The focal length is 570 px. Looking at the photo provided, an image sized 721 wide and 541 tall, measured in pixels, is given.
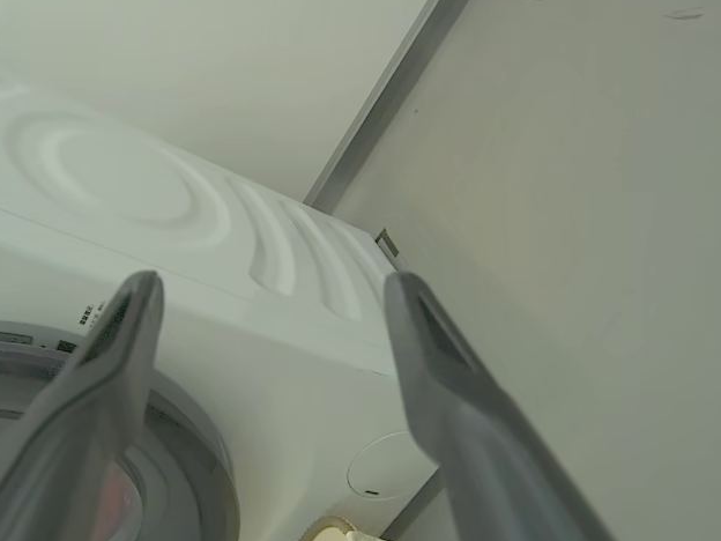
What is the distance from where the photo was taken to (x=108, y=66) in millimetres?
883

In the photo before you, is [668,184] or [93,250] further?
[668,184]

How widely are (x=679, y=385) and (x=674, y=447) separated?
54 millimetres

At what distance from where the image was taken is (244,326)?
0.515 m

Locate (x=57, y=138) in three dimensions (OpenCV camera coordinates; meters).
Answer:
(-0.363, -0.162, 0.640)

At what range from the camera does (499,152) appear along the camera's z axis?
0.857m

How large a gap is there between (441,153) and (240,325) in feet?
1.873

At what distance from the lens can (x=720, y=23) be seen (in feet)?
2.121

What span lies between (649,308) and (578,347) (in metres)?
0.078

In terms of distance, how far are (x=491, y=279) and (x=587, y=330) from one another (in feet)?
0.525

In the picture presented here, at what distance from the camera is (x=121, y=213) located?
22.23 inches

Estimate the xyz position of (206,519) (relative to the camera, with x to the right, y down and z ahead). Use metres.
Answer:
(-0.152, 0.248, 0.549)

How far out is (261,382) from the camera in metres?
0.543

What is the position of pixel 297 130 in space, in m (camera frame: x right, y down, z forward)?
(-0.116, -0.258, 1.046)

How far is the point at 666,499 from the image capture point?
50.6 cm

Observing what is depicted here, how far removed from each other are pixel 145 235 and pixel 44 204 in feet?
0.330

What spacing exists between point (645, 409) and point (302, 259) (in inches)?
15.84

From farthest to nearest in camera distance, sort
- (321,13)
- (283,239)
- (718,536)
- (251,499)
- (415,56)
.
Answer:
(415,56)
(321,13)
(283,239)
(251,499)
(718,536)

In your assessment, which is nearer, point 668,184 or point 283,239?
point 668,184

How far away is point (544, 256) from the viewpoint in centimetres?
71.7

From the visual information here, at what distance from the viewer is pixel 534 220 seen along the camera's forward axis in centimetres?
75.0

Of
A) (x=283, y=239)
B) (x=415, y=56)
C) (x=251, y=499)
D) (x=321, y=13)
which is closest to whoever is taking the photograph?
(x=251, y=499)

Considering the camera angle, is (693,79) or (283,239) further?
(283,239)
